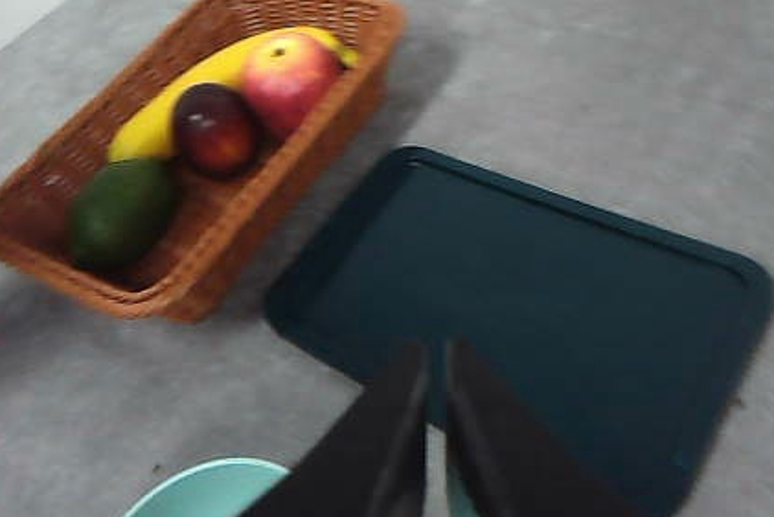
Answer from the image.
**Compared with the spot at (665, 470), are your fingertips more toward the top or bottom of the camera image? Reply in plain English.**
The fingertips are closer to the top edge than the spot at (665, 470).

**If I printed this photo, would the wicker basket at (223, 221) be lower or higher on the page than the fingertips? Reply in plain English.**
In the photo, the wicker basket at (223, 221) appears higher than the fingertips.

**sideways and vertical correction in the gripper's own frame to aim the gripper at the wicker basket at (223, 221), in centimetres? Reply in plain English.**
The alignment correction needed for the wicker basket at (223, 221) in gripper coordinates is 12.6 cm left and 13.9 cm down.

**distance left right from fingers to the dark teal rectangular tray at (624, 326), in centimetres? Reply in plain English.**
Taken left-right from the claw, the dark teal rectangular tray is located 10.6 cm right.

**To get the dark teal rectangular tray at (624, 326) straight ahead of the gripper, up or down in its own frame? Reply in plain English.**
To aim directly at the dark teal rectangular tray at (624, 326), the end effector must shift, in its own frame, down.

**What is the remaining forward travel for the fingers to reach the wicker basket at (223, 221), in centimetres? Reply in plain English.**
Moving straight along its axis, the tool tip reaches the level of the wicker basket after 35.1 cm.

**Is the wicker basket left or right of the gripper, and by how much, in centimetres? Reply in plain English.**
Compared with the fingertips, the wicker basket sits off to the side by 12.6 cm left.

